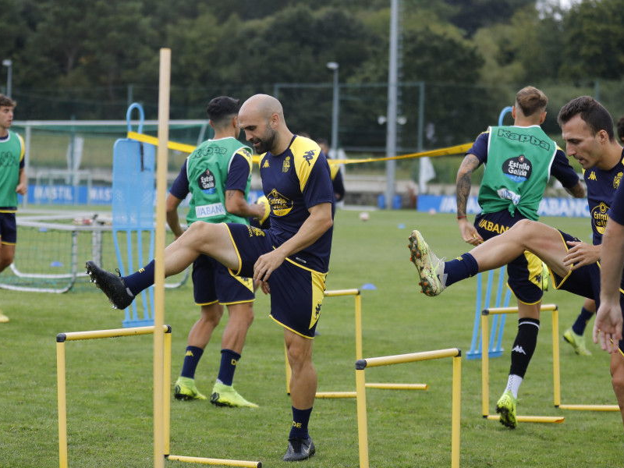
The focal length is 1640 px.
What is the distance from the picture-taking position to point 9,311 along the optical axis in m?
19.8

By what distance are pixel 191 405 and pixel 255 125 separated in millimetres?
3312

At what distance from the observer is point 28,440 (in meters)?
10.1

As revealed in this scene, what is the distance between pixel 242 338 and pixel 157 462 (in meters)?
6.70

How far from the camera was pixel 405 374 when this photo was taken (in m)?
14.9

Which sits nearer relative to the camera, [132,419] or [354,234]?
[132,419]

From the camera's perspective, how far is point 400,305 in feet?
75.2

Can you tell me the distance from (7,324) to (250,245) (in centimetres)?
848

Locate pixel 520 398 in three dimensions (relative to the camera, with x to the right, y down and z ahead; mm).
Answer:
(1718, 1358, 13463)

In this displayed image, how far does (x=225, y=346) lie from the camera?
41.4 ft

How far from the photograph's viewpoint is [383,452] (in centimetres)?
1028

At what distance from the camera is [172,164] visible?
6899 centimetres

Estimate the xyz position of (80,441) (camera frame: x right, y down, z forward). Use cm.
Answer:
(-144, 129, 1017)

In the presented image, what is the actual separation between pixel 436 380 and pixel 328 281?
12055 millimetres

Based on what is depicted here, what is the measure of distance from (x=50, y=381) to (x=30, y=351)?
7.29 feet

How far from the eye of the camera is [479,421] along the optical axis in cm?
1191

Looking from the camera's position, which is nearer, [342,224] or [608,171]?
[608,171]

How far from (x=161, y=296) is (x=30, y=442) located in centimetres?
433

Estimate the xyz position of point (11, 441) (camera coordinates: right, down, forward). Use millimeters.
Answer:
(-1833, 1263, 9967)

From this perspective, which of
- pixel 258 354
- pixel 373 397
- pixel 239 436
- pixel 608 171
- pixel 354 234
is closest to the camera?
pixel 608 171

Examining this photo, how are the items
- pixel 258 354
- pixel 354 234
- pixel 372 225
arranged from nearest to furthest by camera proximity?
1. pixel 258 354
2. pixel 354 234
3. pixel 372 225

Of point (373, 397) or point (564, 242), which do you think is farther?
point (373, 397)

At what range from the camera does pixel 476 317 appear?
16.3 metres
